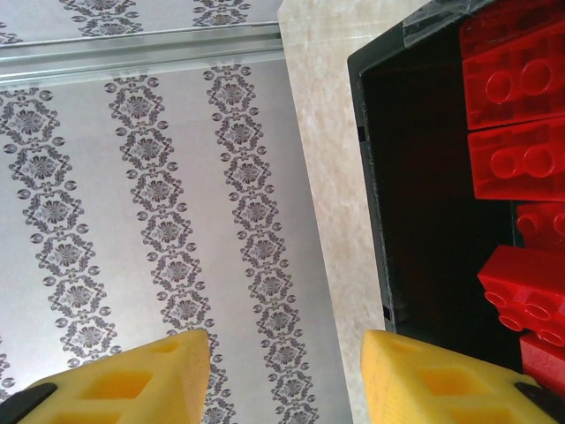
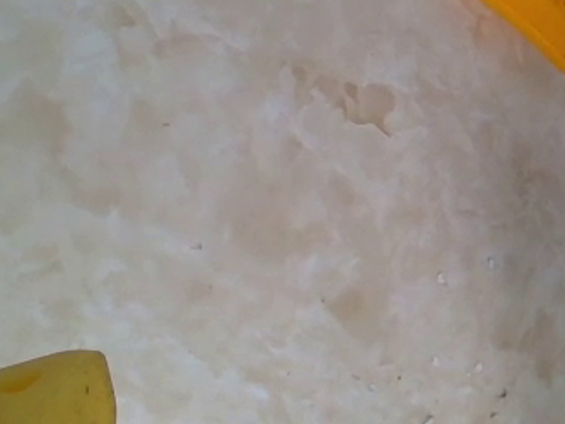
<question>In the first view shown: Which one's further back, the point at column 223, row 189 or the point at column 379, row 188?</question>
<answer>point at column 223, row 189</answer>
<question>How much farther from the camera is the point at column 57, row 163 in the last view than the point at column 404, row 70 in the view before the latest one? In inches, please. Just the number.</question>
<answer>5.4</answer>
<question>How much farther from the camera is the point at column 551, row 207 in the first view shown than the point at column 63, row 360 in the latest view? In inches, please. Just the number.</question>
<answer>1.9</answer>
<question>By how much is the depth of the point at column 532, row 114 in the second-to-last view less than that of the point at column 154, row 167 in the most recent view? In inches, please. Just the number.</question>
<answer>6.9</answer>
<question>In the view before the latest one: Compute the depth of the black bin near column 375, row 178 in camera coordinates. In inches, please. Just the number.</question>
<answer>6.2</answer>
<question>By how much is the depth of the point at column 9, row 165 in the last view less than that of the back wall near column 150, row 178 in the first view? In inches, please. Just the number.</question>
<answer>8.5</answer>
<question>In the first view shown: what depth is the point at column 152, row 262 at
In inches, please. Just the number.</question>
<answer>19.7</answer>
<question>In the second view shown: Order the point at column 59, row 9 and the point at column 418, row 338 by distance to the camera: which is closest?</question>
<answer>point at column 59, row 9</answer>
